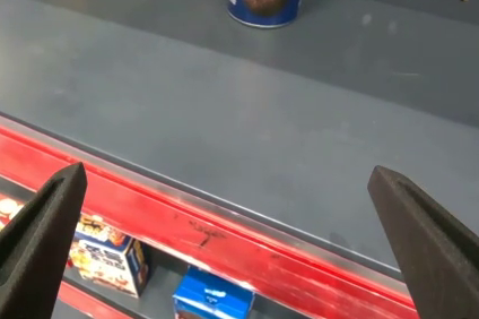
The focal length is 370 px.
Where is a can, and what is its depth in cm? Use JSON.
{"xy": [264, 5], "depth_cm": 34.5}
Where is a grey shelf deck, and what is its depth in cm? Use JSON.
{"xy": [257, 115], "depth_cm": 29.4}
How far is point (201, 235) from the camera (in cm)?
26.3
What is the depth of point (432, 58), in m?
0.349
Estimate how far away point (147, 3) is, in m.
0.382
